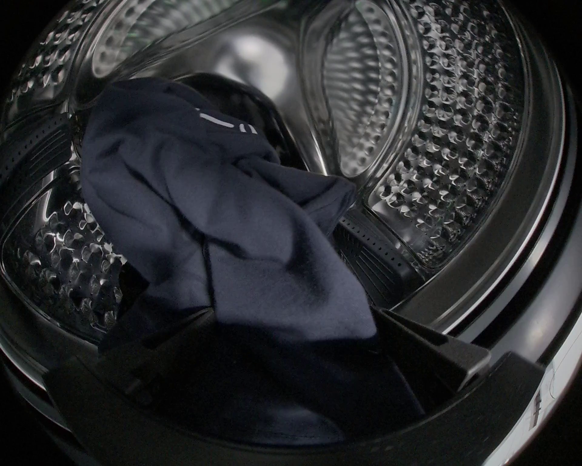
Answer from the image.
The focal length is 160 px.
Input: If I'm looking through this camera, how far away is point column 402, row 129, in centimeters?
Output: 20.7
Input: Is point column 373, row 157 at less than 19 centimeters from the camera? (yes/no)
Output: no
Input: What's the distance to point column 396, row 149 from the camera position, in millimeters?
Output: 227
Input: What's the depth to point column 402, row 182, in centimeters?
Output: 22.0
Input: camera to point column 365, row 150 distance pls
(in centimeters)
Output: 24.0
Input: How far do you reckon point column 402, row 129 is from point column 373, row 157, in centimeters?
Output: 7.7
